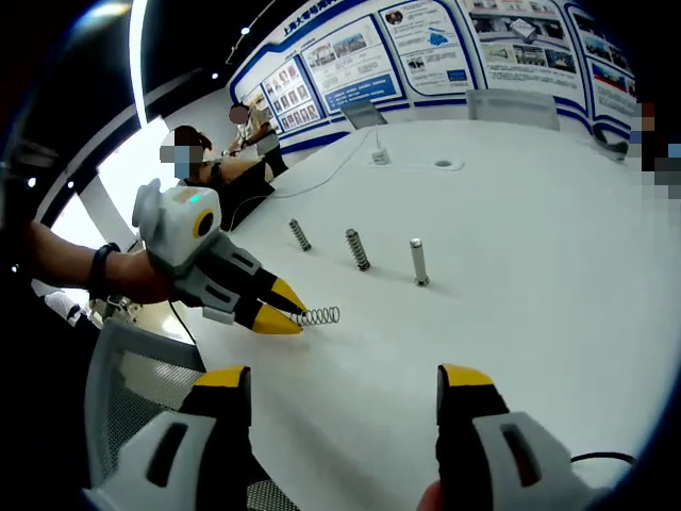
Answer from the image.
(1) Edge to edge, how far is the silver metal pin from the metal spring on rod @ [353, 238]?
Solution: ~3 inches
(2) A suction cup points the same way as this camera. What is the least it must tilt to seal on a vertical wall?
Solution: ~36°
